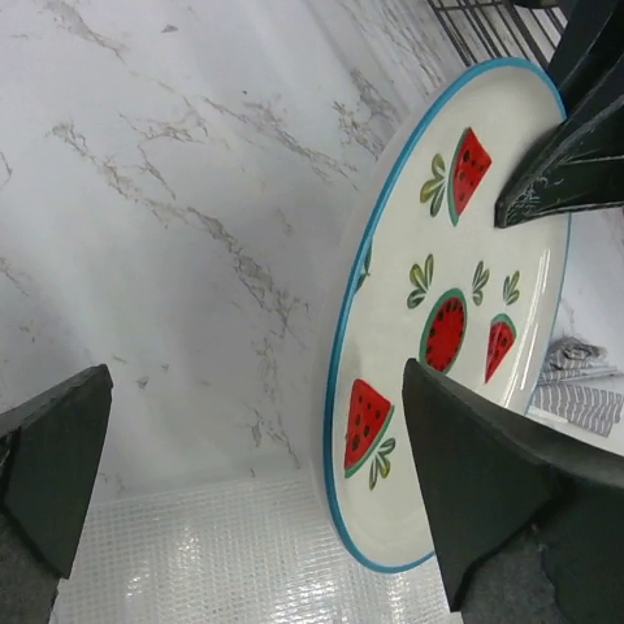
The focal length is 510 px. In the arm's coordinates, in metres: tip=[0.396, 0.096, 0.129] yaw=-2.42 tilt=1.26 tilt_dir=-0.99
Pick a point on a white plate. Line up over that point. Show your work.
White plate: at (454, 272)
Where the gripper would land: (163, 428)
Error right in the image ≈ 0.092 m
Error up in the image ≈ 0.053 m
Image right, in the arm's axes = (cos(yaw), sin(yaw)) = (cos(-2.42), sin(-2.42)) = (-0.751, -0.661)
Image up, in the arm's axes = (-sin(yaw), cos(yaw)) = (0.661, -0.751)
Move = error right × image right + error up × image up = 0.092 × (-0.751, -0.661) + 0.053 × (0.661, -0.751) = (-0.034, -0.101) m
New position = tip + move = (0.396, 0.096) + (-0.034, -0.101) = (0.362, -0.005) m
Length of the move = √((-0.034)² + (-0.101)²) = 0.107 m
Lined up already (within 0.02 m)? 0.107 ≥ 0.02, so no
